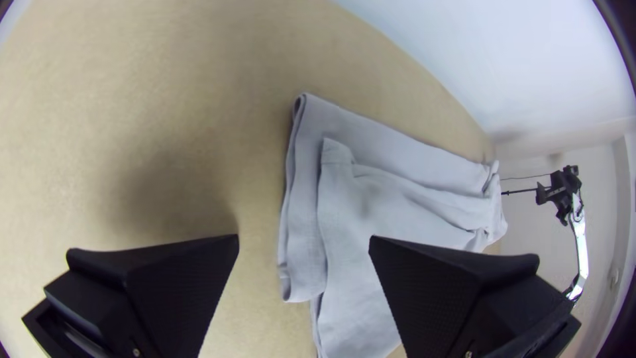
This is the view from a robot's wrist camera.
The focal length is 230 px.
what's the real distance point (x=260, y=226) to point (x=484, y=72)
0.516 meters
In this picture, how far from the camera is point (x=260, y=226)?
0.127 meters
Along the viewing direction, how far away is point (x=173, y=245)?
0.066 meters
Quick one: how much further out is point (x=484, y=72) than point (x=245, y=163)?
0.199 meters
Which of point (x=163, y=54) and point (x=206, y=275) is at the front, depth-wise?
Point (x=206, y=275)
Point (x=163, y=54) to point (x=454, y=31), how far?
0.373 meters
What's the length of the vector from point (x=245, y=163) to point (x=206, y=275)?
0.068 meters
